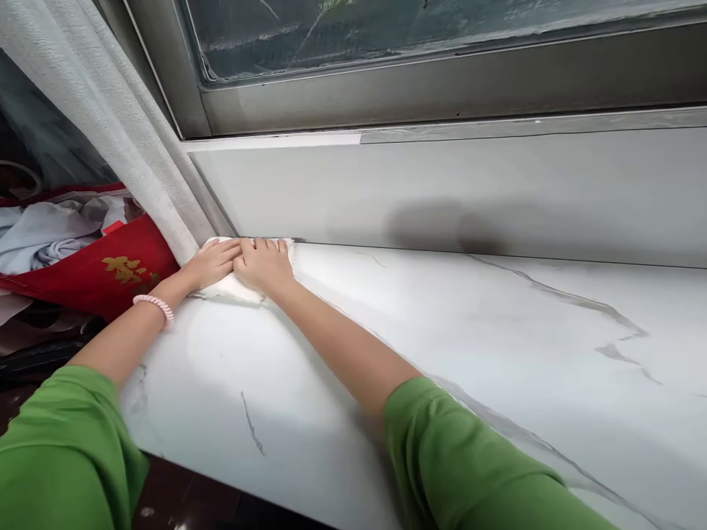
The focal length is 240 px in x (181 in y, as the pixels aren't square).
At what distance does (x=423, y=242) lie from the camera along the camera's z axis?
47.9 cm

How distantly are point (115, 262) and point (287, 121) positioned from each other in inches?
15.44

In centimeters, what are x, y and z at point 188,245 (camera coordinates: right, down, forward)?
(-27.4, -4.9, 34.5)

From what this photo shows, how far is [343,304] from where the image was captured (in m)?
0.342

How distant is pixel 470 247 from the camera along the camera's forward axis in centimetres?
49.4

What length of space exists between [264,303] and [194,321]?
103 millimetres

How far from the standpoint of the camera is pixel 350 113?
0.385m

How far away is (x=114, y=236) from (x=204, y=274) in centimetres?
13.7

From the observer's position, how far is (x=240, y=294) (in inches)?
11.59

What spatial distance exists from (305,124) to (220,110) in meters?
0.142

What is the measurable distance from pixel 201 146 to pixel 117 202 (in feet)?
0.611

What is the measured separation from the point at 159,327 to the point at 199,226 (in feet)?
0.810

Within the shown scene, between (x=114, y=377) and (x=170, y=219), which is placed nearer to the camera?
(x=114, y=377)

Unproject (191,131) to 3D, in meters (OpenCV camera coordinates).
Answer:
(-0.279, -0.331, 0.365)

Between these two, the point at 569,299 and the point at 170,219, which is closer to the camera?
the point at 170,219

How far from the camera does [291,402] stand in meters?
0.230

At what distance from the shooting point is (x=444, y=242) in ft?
1.579

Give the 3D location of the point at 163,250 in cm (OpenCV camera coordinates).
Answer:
(-29.1, -3.4, 30.1)

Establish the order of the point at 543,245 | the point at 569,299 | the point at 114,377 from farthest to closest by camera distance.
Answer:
1. the point at 543,245
2. the point at 569,299
3. the point at 114,377

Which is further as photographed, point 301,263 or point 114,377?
point 301,263

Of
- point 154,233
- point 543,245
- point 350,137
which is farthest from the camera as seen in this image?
point 543,245

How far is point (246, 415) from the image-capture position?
0.208 metres

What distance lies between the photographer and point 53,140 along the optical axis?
0.701ft
